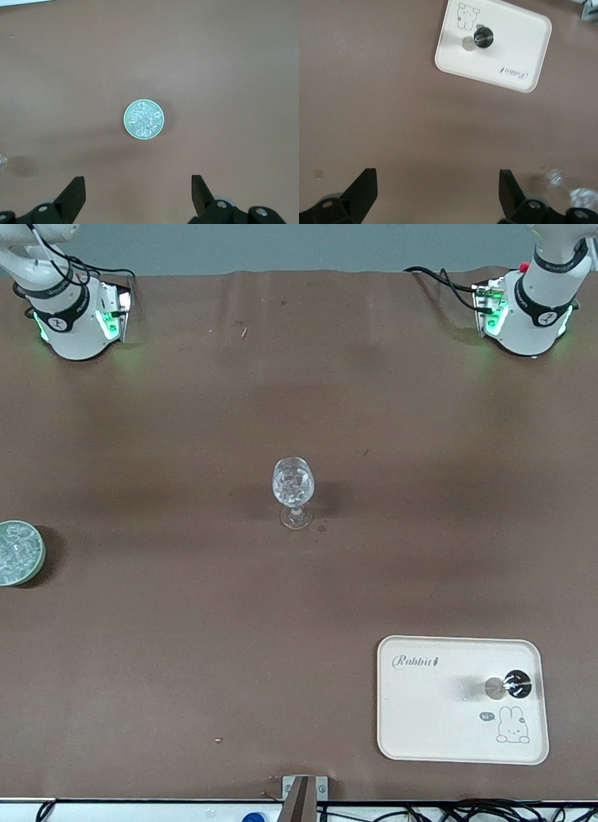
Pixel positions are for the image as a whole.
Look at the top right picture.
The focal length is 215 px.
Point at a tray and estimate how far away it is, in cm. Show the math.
Position in the image: (516, 50)
Edge pixels: (442, 26), (545, 54)
Apparent span = √((545 - 442)² + (54 - 26)²) = 107 px
Physical span ≈ 31.0 cm
Distance = focal length · physical span / apparent span = 215 · 31.0 / 107 = 62.3 cm
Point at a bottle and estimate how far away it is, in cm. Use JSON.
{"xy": [483, 36], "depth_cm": 46.7}
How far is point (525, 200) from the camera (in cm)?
11.3
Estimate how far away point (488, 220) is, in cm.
67.1
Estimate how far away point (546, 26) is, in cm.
61.4
